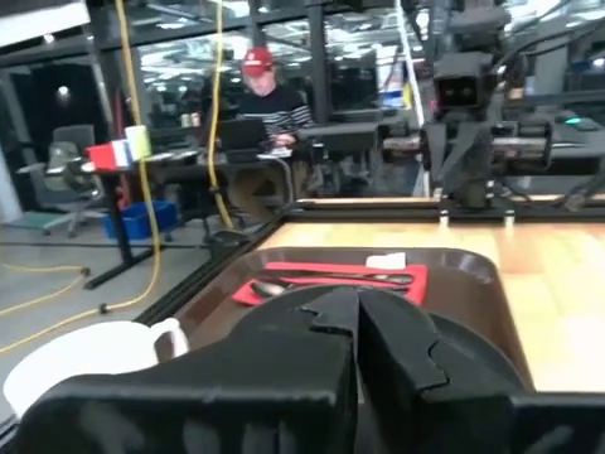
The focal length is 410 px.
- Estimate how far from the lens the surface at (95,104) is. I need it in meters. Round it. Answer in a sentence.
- The z-distance from the camera to the surface at (95,104) is 4.09 meters.
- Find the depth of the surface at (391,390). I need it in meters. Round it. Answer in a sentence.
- The surface at (391,390) lies at roughly 0.07 meters from the camera.
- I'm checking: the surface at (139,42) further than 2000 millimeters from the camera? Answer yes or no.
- yes
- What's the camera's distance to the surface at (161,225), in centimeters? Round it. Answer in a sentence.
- In camera coordinates, the surface at (161,225) has a depth of 353 centimeters.
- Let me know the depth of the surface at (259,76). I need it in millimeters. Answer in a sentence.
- The distance between the lens and the surface at (259,76) is 2990 millimeters.
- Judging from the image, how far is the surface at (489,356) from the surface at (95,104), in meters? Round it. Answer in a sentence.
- distance from the surface at (489,356) to the surface at (95,104) is roughly 4.56 meters
